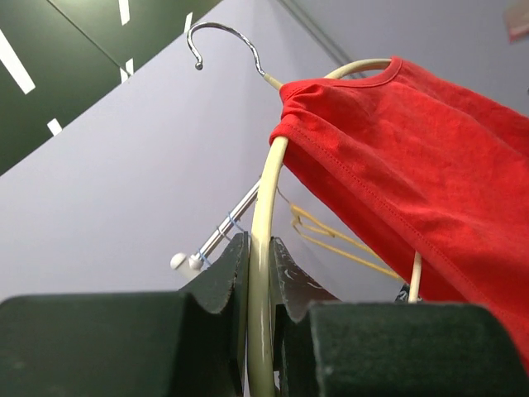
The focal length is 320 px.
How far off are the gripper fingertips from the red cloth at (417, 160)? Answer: 13.6 centimeters
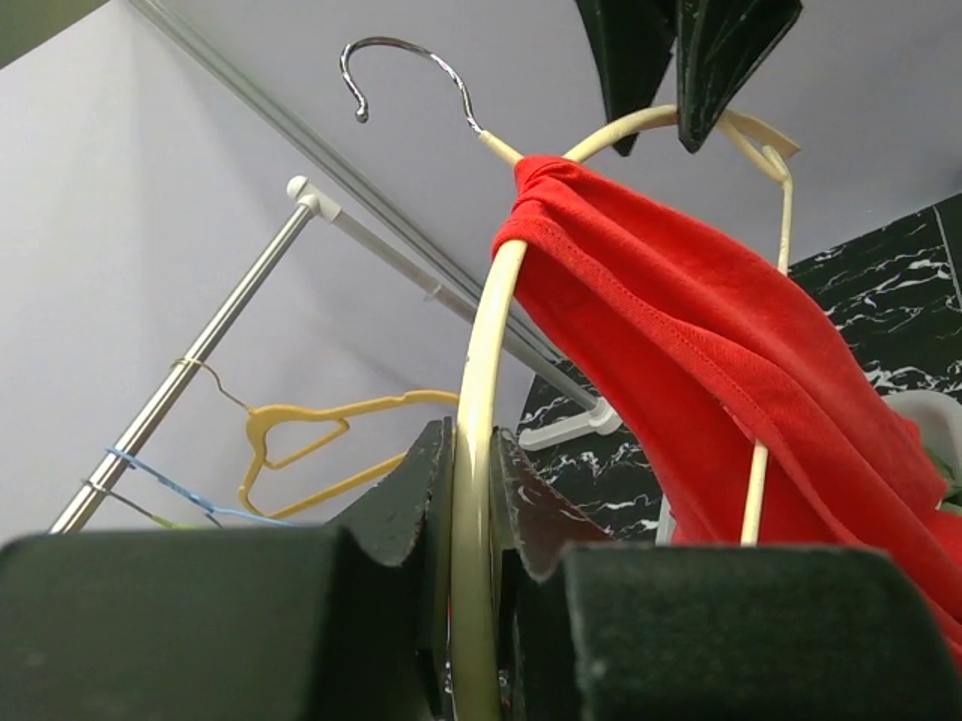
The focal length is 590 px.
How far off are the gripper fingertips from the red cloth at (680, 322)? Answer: 8.5 centimeters
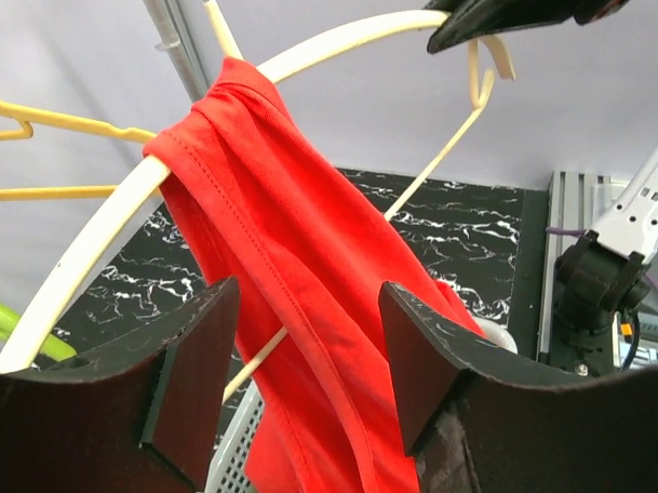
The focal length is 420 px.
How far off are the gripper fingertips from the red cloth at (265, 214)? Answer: 3.4 centimeters
